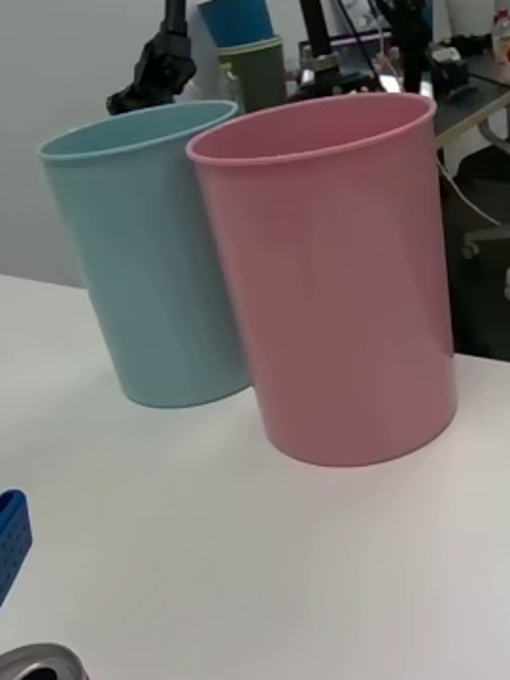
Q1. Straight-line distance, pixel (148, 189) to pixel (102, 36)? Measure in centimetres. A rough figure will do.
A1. roughly 158 centimetres

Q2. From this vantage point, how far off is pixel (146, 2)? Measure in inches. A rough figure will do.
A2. roughly 79 inches

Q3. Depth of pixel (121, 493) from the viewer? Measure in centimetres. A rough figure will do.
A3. roughly 54 centimetres

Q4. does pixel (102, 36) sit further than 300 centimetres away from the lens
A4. nope

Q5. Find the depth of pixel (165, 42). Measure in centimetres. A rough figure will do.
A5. roughly 101 centimetres

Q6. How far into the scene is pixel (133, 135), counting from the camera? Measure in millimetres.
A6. roughly 664 millimetres

